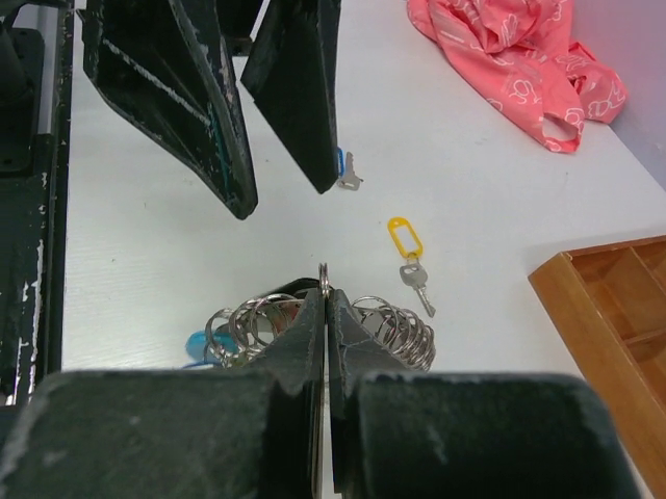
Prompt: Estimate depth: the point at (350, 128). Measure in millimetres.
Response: It's roughly 460 mm from the lens.

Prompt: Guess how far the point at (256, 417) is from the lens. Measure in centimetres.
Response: The point at (256, 417) sits about 3.2 cm away.

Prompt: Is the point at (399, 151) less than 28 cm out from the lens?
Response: Nope

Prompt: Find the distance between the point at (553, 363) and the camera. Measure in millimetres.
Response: It's roughly 354 mm from the lens.

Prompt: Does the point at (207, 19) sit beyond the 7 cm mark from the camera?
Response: Yep

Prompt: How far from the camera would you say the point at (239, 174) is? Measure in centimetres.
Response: Approximately 14.5 cm.

